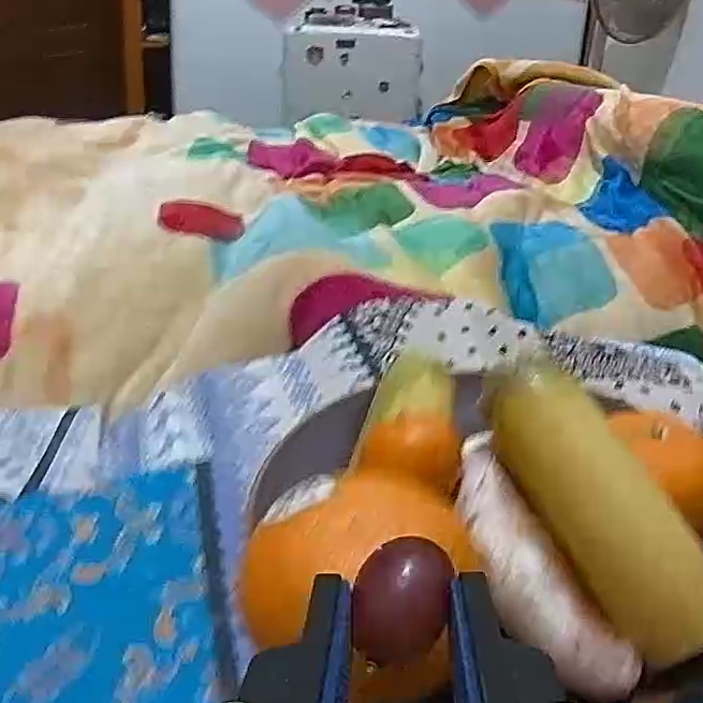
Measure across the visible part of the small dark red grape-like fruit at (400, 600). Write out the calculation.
True span ≈ 2.5 cm
Endpoints: (391, 664), (409, 537)
Span in pixels = √((409 − 391)² + (664 − 537)²) = 128 px
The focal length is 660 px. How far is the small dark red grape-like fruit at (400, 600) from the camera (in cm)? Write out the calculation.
Depth = focal length × true span / span in pixels = 660 × 2.5 / 128 = 12.9 cm
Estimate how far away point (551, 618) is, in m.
0.175
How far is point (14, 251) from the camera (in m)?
0.484
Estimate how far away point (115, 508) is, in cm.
25.8
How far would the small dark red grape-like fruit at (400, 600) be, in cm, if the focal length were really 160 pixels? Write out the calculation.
Depth = focal length × true span / span in pixels = 160 × 2.5 / 128 = 3.1 cm
